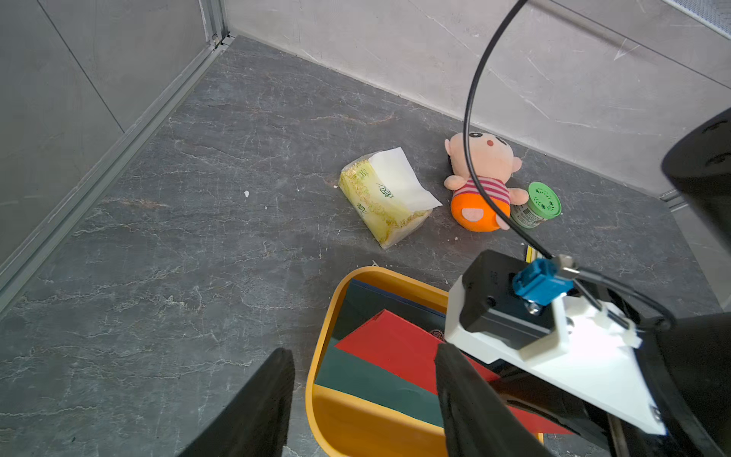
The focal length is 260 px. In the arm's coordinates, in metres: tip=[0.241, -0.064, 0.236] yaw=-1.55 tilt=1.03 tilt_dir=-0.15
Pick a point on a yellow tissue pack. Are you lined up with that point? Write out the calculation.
Yellow tissue pack: pixel (383, 198)
Spot straight below the gripper: (316, 374)
Gap right in the picture ≈ 0.076 m
Gap up in the picture ≈ 0.203 m
Picture right, in the arm's axes = (cos(yaw), sin(yaw)) = (cos(-1.55), sin(-1.55)) = (0.021, -1.000)
Picture up, in the arm's axes = (-sin(yaw), cos(yaw)) = (1.000, 0.021)
Move = gap right × picture right + gap up × picture up = 0.076 × (0.021, -1.000) + 0.203 × (1.000, 0.021) = (0.205, -0.072) m
Target = tip + move = (0.241, -0.064) + (0.205, -0.072) = (0.446, -0.136) m
Distance to move = √(0.205² + (-0.072)²) = 0.217 m
Lined up (within 0.02 m)? 0.217 ≥ 0.02, so no
